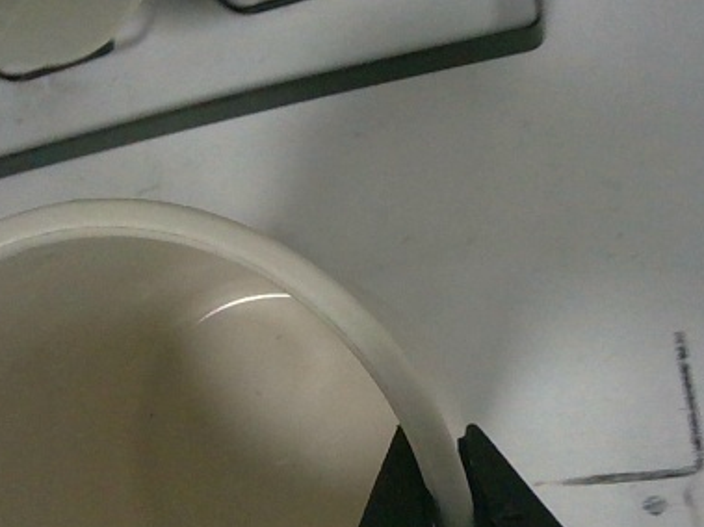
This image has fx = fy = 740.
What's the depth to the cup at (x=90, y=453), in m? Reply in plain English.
The depth of the cup at (x=90, y=453) is 0.148 m.
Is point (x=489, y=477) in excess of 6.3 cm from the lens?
yes
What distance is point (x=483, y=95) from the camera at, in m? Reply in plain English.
Seen from the camera, point (x=483, y=95) lies at a depth of 0.218 m.
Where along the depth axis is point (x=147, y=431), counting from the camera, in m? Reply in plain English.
From where the picture was taken, point (x=147, y=431) is about 0.160 m away.
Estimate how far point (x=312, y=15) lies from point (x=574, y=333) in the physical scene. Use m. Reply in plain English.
The distance separating point (x=574, y=333) and point (x=312, y=15) is roughly 0.125 m.
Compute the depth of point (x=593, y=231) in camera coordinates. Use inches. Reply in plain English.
The camera is separated from point (x=593, y=231) by 8.0 in.
